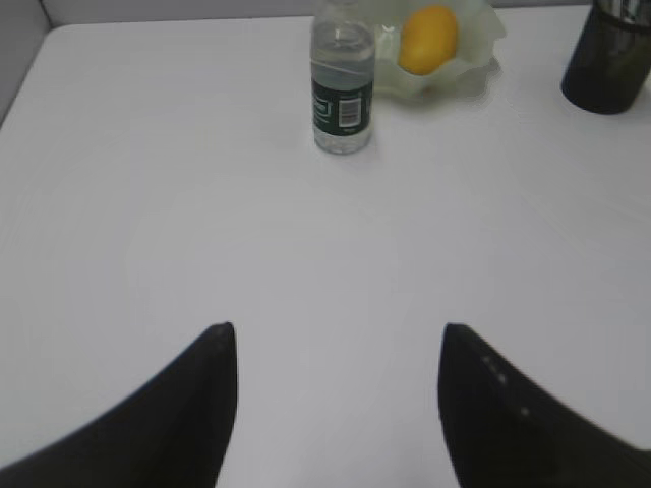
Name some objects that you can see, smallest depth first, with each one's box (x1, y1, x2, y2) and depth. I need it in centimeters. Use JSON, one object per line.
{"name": "clear plastic water bottle", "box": [311, 0, 375, 155], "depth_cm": 42.7}
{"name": "black cylindrical container", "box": [561, 0, 651, 114], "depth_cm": 51.4}
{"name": "orange fruit", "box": [398, 5, 458, 75], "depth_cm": 55.5}
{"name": "white bowl", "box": [363, 0, 507, 99], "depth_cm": 59.0}

